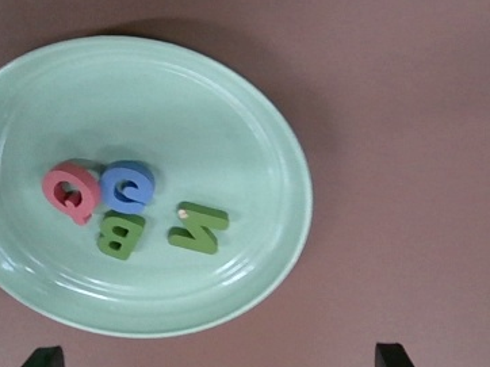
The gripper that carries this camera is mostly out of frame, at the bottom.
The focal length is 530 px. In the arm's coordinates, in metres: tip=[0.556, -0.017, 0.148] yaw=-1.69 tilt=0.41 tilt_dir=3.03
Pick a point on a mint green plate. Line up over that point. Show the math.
Mint green plate: pixel (103, 99)
Going straight down, the gripper lands at: (230, 140)
Offset right in the picture: about -0.067 m
Offset up in the picture: about 0.026 m
Picture right, in the arm's axes = (cos(yaw), sin(yaw)) = (cos(-1.69), sin(-1.69)) = (-0.119, -0.993)
Picture up, in the arm's axes = (-sin(yaw), cos(yaw)) = (0.993, -0.119)
Move = offset right * picture right + offset up * picture up = -0.067 * (-0.119, -0.993) + 0.026 * (0.993, -0.119) = (0.034, 0.063) m
Target = tip + move = (0.556, -0.017) + (0.034, 0.063) = (0.590, 0.046) m
Length of the move = sqrt(0.034^2 + 0.063^2) = 0.072 m
Lined up to begin with (within 0.02 m)? 0.072 >= 0.02, so no
